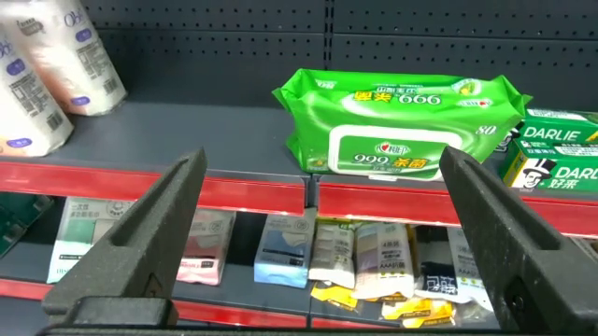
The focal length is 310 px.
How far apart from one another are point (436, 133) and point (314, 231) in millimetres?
517

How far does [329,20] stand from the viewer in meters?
0.497

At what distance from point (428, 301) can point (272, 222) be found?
36.8 centimetres

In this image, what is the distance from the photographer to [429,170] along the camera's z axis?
0.973 ft

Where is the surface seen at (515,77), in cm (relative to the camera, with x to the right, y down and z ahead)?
(36.7, -15.0, 51.4)

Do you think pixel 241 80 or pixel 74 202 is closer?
pixel 241 80

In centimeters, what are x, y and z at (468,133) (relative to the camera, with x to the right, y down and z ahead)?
(14.6, -2.8, 26.2)

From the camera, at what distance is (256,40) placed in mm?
534

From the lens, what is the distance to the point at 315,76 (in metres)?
0.297

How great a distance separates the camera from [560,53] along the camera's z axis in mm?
493

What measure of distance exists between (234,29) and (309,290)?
547 mm

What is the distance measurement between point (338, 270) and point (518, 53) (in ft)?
1.700

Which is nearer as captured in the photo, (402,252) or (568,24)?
(568,24)

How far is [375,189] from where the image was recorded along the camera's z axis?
0.328m

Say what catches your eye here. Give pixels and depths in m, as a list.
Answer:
- green wipes pack (402, 126): 0.261 m

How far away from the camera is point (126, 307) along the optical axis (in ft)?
0.210

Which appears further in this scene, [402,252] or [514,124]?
[402,252]

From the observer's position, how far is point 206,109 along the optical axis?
1.485 feet
